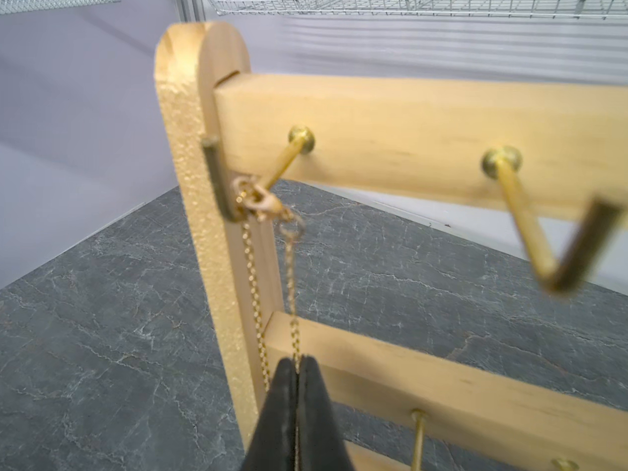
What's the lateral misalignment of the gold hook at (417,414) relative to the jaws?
Right 4.1 cm.
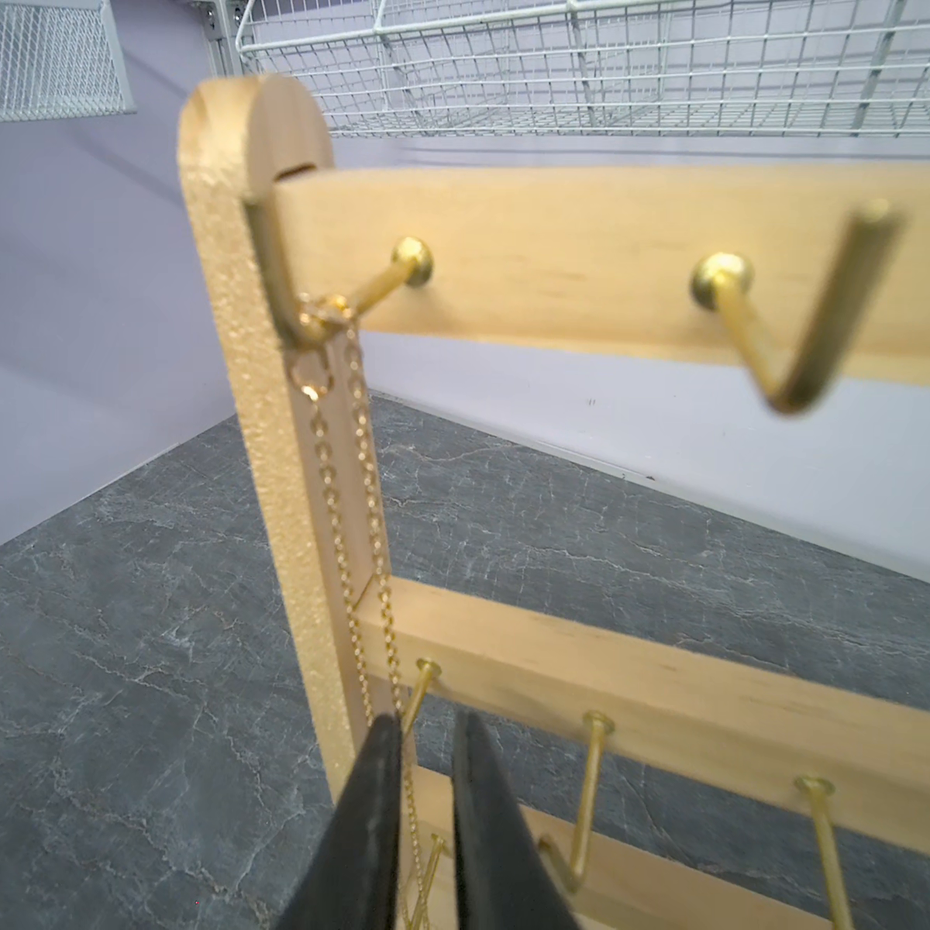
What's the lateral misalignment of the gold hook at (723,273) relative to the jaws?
Right 3.5 cm.
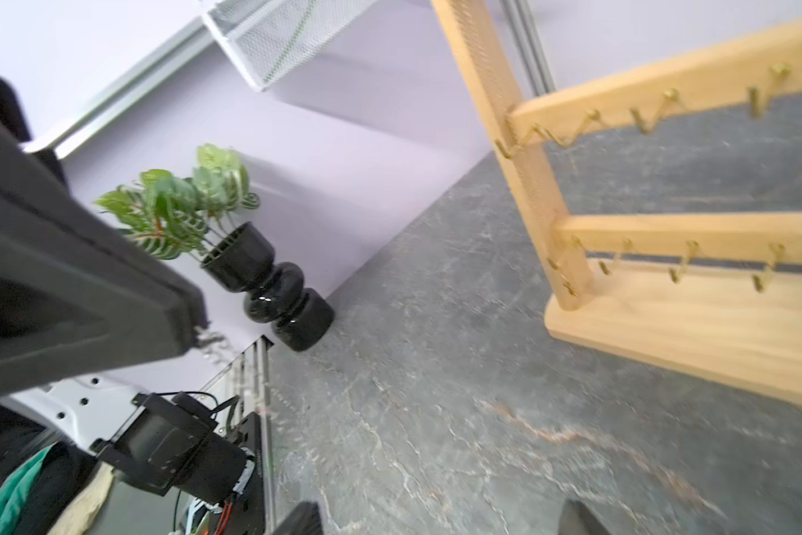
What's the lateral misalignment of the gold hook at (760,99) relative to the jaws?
Right 12.9 cm.
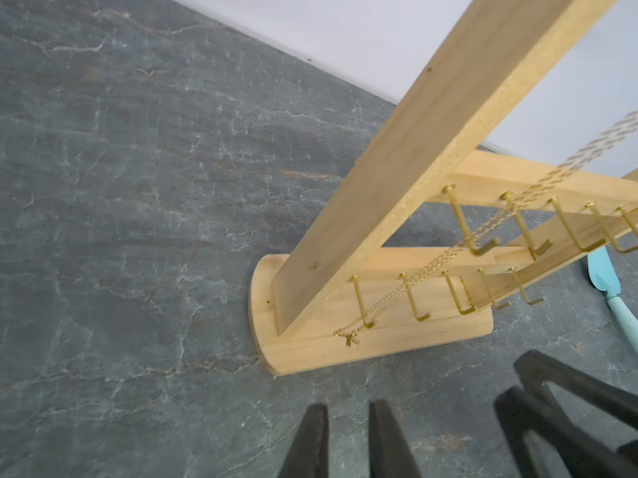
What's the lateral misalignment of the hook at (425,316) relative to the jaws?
Right 7.8 cm.
